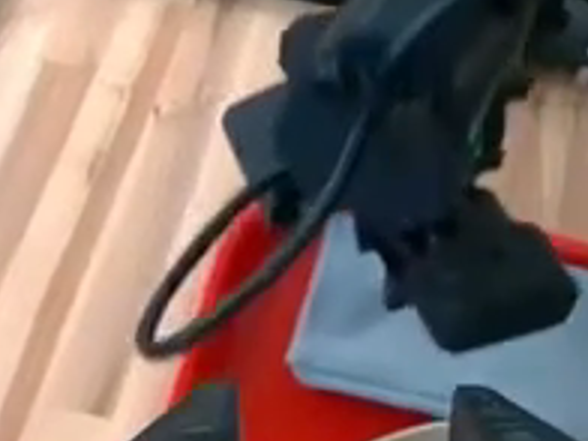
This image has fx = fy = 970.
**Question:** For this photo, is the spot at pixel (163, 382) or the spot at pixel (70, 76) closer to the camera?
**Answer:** The spot at pixel (163, 382)

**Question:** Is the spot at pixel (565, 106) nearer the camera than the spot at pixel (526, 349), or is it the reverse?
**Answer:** The spot at pixel (526, 349)

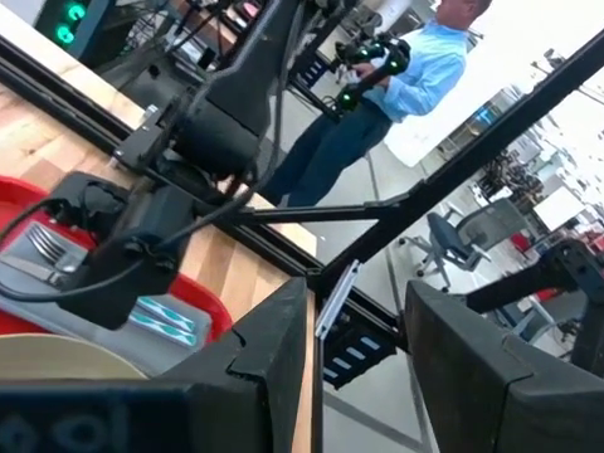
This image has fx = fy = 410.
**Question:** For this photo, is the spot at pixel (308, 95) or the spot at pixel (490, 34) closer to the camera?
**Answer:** The spot at pixel (308, 95)

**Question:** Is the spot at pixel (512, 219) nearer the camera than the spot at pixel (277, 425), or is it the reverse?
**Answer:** The spot at pixel (277, 425)

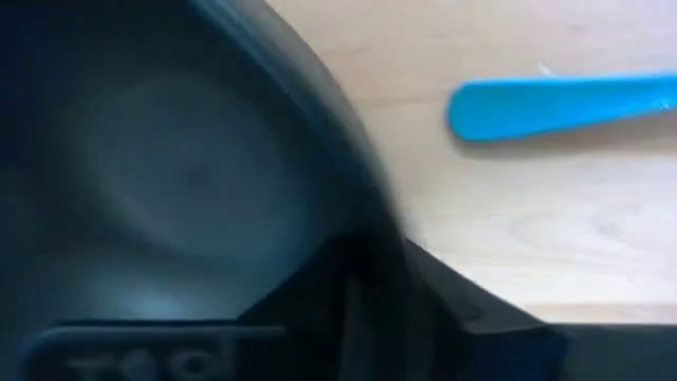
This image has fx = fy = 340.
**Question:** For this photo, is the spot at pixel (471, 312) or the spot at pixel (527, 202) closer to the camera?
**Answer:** The spot at pixel (471, 312)

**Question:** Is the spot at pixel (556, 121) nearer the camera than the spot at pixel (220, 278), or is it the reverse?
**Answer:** The spot at pixel (556, 121)

